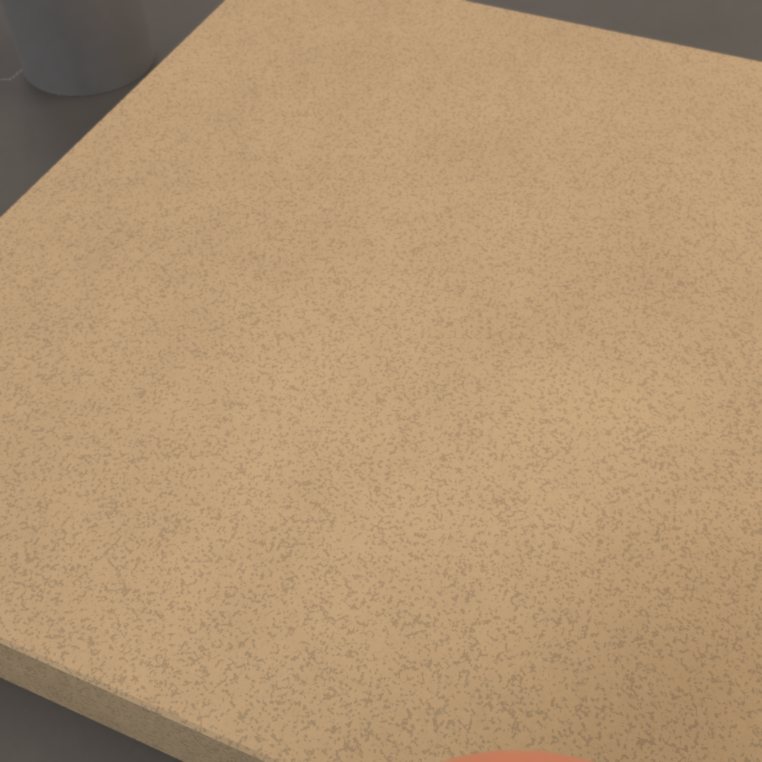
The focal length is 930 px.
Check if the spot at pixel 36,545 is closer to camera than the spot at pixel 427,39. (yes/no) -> Yes.
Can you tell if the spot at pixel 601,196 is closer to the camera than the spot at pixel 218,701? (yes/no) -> No.
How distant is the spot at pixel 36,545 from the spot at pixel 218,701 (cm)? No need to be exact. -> ~5 cm.
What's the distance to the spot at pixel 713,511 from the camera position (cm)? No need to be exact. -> ~18 cm.
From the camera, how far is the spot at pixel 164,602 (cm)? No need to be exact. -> ~17 cm.
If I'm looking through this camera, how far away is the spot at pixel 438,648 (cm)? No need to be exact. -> ~17 cm.
